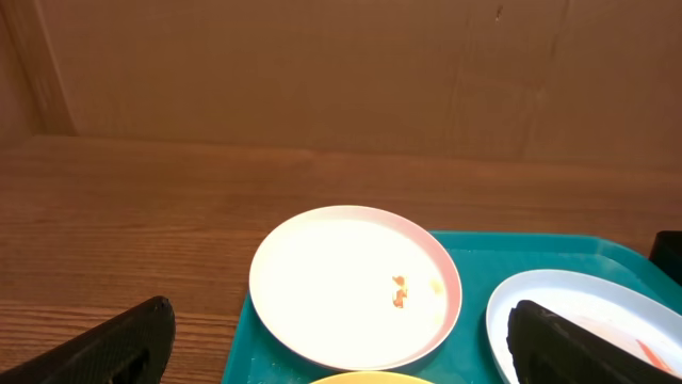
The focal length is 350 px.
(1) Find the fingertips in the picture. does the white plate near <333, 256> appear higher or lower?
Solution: Higher
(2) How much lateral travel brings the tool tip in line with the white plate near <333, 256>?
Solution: Left by 0.4 inches
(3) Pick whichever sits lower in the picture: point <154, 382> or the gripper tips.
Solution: Point <154, 382>
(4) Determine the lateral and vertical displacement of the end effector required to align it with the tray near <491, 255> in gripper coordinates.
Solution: Right by 6.6 inches / down by 6.3 inches
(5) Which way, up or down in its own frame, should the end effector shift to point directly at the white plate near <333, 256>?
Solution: Down
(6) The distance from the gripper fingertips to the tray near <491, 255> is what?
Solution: About 13.3 inches
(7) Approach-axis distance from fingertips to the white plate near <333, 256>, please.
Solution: About 8.5 inches
